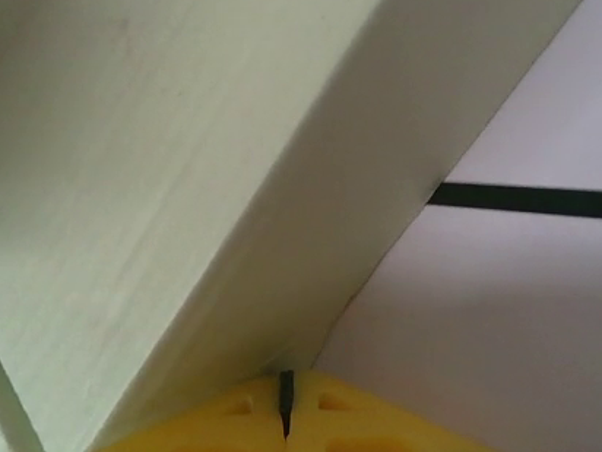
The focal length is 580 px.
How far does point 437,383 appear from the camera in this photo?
3.55 inches

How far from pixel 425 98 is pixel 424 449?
42mm

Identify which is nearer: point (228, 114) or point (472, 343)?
point (228, 114)

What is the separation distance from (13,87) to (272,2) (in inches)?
2.13

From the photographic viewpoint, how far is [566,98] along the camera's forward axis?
0.278 ft

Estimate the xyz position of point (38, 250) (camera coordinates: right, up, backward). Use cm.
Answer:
(-3.9, -0.4, -8.5)

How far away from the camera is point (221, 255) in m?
0.066

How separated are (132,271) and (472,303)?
0.165ft

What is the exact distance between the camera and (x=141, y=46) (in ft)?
0.249

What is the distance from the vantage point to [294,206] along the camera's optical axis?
6.9cm

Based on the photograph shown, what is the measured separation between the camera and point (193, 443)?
70 mm

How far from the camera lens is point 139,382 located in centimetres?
7.1

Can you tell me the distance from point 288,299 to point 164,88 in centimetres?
3.3

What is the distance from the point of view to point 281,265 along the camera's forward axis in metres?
0.075

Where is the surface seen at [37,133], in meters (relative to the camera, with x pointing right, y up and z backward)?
(-0.041, 0.014, -0.088)

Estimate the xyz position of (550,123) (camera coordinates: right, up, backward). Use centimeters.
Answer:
(3.7, 1.5, -8.6)

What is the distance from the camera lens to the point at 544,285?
0.276 ft

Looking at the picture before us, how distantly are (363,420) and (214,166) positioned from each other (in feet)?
0.122
